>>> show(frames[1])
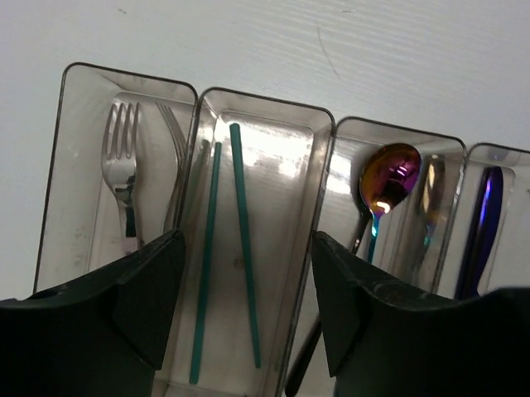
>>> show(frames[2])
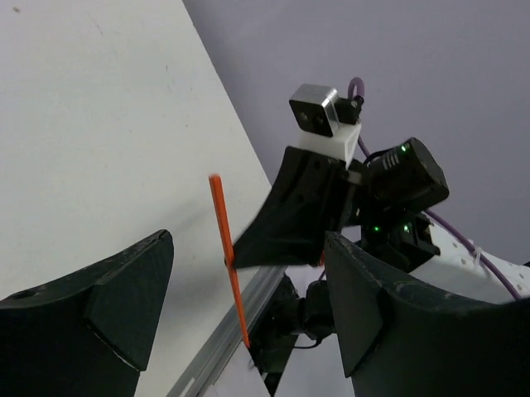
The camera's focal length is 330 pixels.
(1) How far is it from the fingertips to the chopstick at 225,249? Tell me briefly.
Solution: Around 114 mm to the chopstick at 225,249.
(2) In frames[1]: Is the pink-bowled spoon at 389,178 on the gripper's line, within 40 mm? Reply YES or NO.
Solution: NO
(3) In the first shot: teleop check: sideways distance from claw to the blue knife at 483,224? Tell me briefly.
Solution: Estimate: 176 mm right.
